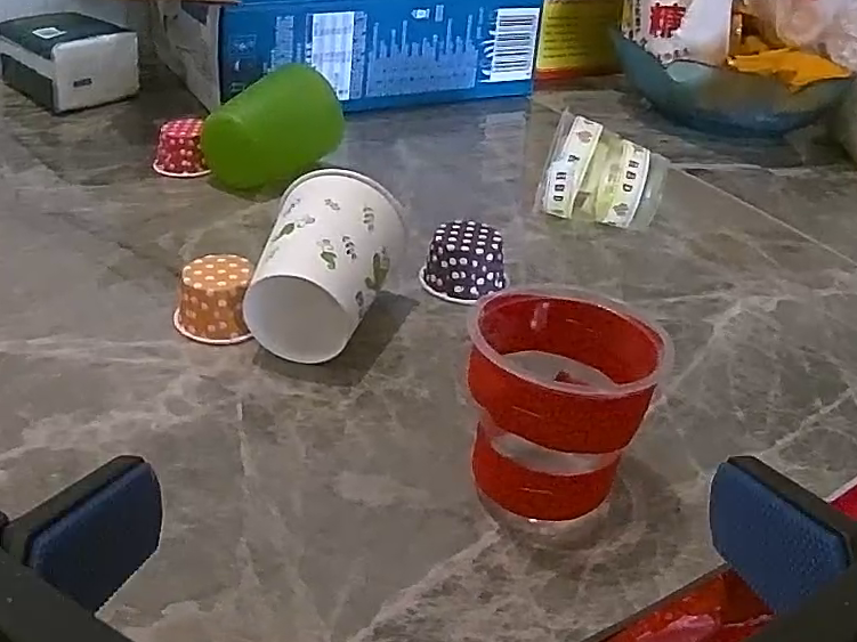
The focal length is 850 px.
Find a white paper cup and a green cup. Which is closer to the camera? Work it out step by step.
White paper cup: pixel (334, 245), depth ≈ 38.4 cm
Green cup: pixel (284, 122), depth ≈ 54.8 cm
Comparison: 38.4 < 54.8
Closer: white paper cup
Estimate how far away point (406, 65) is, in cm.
71.0
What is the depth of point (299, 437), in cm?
34.8
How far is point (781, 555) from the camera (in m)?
0.110
